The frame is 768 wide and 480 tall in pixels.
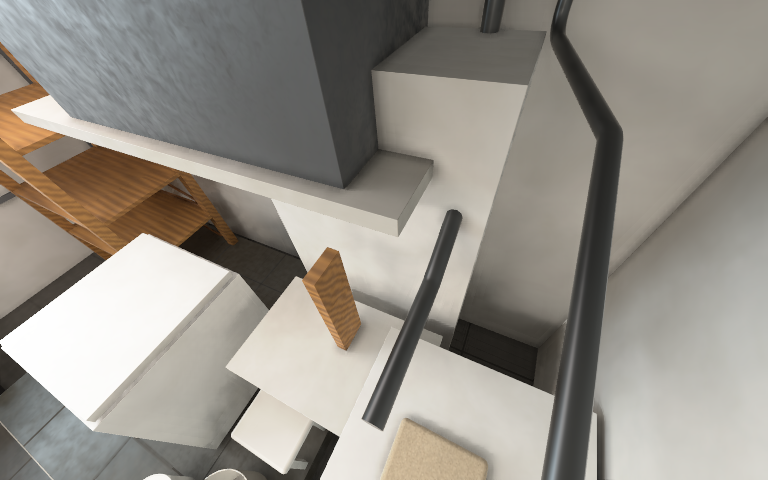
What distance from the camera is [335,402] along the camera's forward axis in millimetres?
1183

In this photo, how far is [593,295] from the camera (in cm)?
34.3

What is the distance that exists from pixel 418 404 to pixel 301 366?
555 mm

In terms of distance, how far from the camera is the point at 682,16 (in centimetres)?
69.2

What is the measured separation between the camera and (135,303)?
1.313 metres

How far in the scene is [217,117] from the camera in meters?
0.723

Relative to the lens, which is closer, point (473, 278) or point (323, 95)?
point (323, 95)

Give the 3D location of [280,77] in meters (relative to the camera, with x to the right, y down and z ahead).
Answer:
(-0.203, -0.319, 0.548)

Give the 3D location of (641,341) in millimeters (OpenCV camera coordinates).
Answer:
(893, 352, 968)

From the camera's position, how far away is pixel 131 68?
0.732m

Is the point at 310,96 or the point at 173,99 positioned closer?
the point at 310,96

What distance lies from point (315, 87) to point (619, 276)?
1.458 meters

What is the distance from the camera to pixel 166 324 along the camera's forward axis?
1231 millimetres

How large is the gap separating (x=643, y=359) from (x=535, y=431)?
441 millimetres

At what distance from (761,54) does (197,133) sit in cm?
148.1

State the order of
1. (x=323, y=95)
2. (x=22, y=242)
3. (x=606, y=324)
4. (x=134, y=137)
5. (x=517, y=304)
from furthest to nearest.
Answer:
(x=22, y=242)
(x=517, y=304)
(x=606, y=324)
(x=134, y=137)
(x=323, y=95)

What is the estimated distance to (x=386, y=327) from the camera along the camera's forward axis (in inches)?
54.39

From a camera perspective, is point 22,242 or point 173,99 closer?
point 173,99

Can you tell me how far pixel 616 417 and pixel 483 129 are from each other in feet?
3.605

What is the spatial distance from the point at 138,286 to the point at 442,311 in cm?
150.4

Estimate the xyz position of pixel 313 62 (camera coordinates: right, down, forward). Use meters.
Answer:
(-0.125, -0.315, 0.495)

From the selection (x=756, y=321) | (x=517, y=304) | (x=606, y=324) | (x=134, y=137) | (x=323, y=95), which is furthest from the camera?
(x=517, y=304)

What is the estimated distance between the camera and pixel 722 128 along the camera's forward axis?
2.639ft
